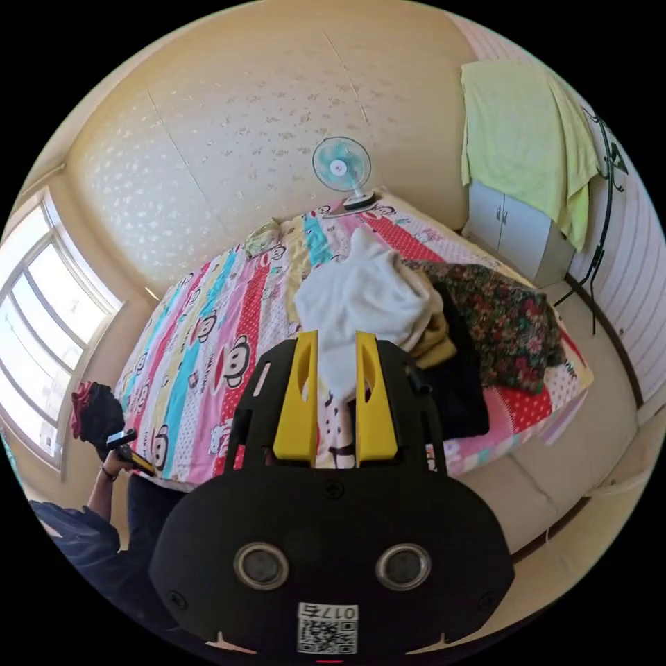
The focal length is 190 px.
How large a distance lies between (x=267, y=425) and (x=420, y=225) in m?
0.888

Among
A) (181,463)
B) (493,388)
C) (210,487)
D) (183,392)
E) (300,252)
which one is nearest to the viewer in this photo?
(210,487)

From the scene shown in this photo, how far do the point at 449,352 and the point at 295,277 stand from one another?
0.645 m

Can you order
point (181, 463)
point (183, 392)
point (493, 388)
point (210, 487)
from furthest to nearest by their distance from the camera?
point (183, 392) → point (181, 463) → point (493, 388) → point (210, 487)

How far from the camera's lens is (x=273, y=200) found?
3.953ft

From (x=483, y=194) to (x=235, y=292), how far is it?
6.243 ft

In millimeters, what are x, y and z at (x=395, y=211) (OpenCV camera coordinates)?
(317, -666, 852)

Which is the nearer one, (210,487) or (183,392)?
(210,487)

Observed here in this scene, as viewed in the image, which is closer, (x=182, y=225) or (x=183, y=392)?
(x=183, y=392)

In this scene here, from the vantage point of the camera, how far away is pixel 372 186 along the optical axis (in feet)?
3.818

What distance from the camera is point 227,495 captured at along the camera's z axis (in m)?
0.040

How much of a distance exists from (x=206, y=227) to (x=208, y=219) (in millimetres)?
70

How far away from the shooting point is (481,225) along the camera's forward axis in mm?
1217

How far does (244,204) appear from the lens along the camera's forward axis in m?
1.178

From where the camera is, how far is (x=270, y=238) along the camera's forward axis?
1.071 metres

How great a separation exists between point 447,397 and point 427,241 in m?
0.586

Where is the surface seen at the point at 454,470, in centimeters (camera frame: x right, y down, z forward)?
(20.2, 21.8, 24.3)

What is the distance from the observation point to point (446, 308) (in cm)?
32.6

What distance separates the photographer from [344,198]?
1.252 m

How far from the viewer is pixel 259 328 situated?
62.4 centimetres

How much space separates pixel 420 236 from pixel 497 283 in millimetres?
402

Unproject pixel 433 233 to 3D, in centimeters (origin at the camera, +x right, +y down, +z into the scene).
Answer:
(37.9, -40.5, 62.0)
